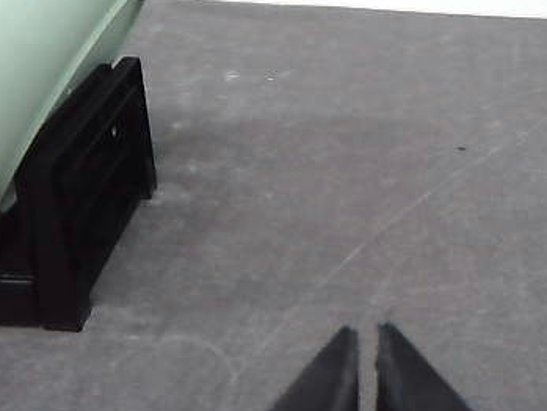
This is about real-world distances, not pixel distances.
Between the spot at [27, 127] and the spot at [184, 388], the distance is 0.112 m.
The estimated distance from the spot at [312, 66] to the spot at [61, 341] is 0.322 m.
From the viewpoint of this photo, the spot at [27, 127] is 0.252 m away.
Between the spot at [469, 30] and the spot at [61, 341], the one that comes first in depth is the spot at [61, 341].
